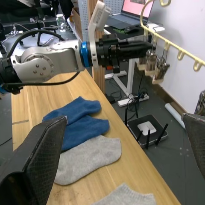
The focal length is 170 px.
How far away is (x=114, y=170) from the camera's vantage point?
1.269 feet

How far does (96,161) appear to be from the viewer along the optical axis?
398mm

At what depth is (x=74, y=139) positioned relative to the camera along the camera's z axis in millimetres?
441

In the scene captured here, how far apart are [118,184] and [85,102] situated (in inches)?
10.66

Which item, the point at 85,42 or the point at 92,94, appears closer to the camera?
the point at 85,42

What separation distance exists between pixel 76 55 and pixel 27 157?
0.28 m

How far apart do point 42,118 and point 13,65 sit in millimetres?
246

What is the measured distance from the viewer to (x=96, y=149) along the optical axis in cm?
42.4

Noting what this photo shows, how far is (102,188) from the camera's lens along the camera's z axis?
0.36 meters

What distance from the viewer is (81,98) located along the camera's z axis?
1.848 feet

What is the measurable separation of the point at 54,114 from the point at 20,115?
4.88 inches

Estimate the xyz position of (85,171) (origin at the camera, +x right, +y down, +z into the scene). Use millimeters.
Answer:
(-39, 157, 379)

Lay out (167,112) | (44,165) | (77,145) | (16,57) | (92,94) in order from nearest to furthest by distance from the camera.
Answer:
(44,165) < (16,57) < (77,145) < (92,94) < (167,112)

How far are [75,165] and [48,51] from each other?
256mm

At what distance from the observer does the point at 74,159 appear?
0.40 meters

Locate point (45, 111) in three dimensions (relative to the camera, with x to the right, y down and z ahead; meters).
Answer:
(-0.184, 0.030, 0.551)

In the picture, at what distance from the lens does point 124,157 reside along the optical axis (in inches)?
16.16

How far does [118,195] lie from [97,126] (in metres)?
0.19

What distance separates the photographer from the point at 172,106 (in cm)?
139.8

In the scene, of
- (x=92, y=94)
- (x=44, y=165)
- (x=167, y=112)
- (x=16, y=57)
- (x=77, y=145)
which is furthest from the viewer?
(x=167, y=112)

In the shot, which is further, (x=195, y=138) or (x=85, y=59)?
(x=85, y=59)

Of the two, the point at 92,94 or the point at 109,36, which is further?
the point at 92,94

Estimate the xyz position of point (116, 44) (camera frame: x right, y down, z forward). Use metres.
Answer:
(0.027, -0.111, 0.314)
